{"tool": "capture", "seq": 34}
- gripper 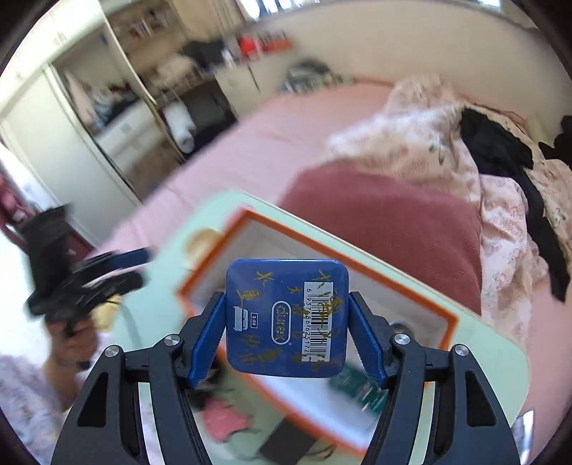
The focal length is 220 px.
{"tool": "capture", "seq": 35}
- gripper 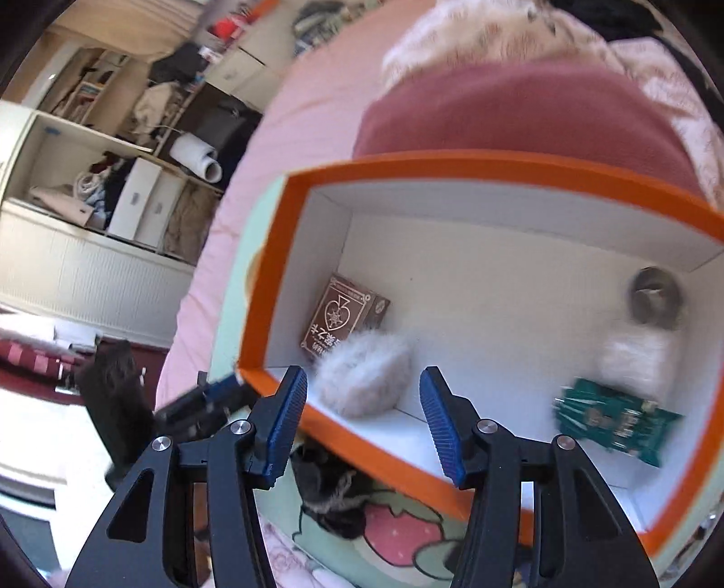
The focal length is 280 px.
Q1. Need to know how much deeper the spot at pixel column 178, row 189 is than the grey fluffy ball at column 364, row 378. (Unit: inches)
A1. Approximately 32.0 in.

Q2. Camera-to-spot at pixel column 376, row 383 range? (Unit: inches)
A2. Approximately 5.2 in.

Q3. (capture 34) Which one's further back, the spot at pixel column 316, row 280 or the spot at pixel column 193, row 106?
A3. The spot at pixel column 193, row 106.

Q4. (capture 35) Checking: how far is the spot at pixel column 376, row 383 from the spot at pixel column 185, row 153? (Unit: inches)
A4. Approximately 46.7 in.

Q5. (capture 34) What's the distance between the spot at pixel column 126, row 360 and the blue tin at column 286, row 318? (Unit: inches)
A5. Approximately 3.0 in.

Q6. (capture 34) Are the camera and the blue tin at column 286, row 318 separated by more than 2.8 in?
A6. Yes.

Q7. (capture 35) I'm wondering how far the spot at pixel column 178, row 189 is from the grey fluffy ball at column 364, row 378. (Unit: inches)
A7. Approximately 49.0 in.

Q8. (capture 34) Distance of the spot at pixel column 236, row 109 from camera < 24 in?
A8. No.

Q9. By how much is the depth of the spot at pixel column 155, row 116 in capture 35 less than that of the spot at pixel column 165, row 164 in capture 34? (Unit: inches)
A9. 20.9 in.

